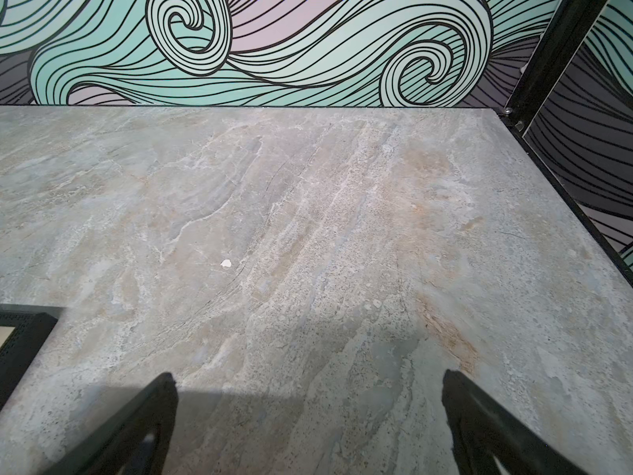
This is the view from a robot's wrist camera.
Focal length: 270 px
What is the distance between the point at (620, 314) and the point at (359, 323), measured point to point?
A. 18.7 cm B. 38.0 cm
A

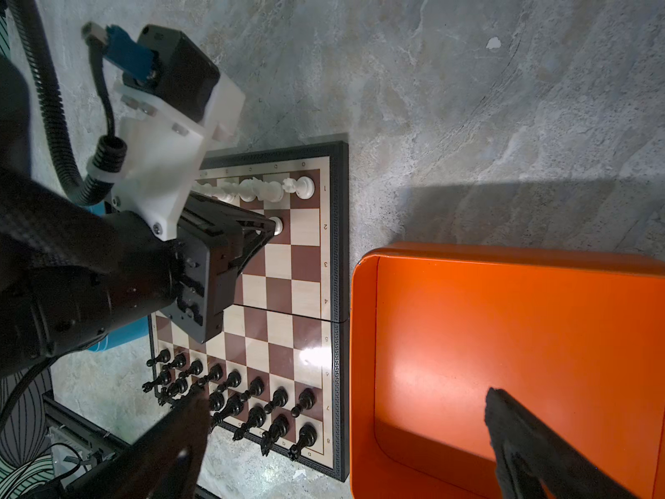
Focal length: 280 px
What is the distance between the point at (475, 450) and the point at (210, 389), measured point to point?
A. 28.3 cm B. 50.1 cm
A

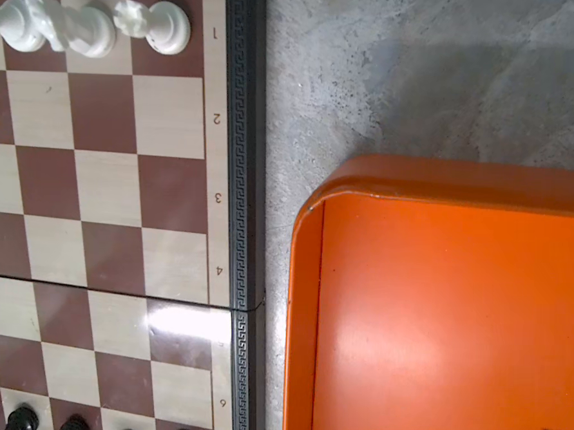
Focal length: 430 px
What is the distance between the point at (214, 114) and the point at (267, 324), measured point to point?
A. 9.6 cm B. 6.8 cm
A

